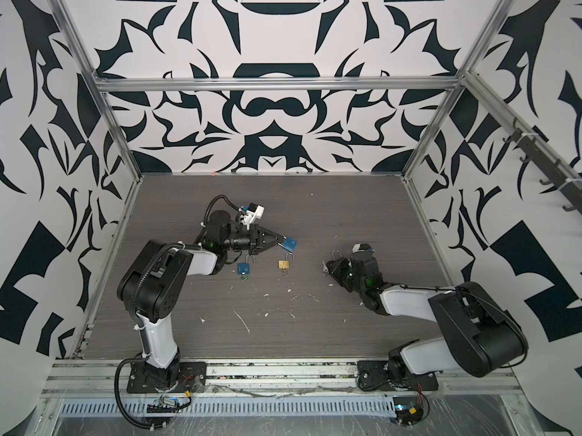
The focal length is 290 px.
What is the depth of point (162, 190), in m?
1.241
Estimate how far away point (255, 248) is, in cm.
81.9
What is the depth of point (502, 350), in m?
0.438
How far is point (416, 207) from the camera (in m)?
1.189
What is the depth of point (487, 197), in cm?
84.9
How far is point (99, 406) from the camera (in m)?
0.715
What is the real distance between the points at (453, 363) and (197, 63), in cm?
99.7
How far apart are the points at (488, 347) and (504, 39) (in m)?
0.845
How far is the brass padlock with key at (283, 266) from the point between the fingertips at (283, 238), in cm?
16.4
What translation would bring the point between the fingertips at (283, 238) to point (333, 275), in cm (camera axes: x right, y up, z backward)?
15.0, -10.8, 0.0
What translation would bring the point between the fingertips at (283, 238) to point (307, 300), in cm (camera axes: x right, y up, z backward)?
8.1, -20.2, -5.5
